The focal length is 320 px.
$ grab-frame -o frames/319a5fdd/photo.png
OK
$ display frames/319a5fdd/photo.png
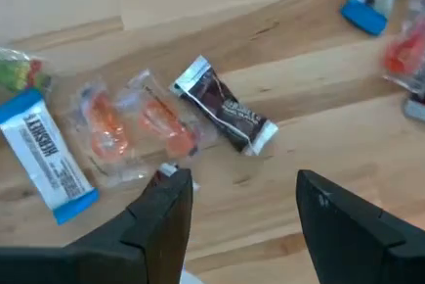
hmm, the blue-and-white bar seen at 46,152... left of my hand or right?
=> left
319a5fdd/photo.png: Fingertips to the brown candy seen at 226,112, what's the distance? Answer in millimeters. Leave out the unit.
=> 120
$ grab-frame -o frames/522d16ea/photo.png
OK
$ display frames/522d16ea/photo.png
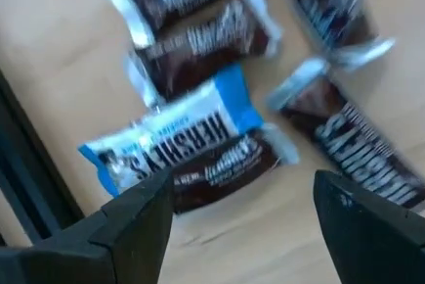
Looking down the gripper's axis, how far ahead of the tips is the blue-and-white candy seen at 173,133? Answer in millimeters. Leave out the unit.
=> 45
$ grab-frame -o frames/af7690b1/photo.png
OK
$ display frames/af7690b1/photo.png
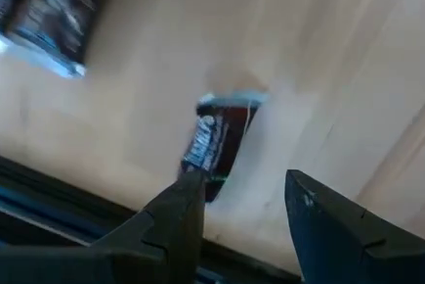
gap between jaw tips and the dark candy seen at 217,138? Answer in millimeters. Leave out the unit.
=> 40
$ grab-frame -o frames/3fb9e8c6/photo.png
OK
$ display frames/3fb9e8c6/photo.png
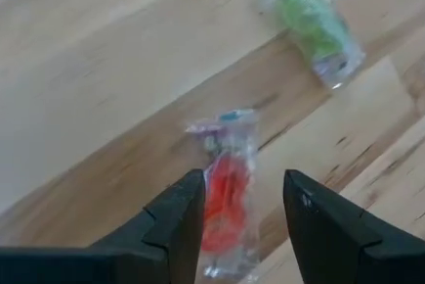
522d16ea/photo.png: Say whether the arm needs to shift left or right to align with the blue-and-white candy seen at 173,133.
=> left
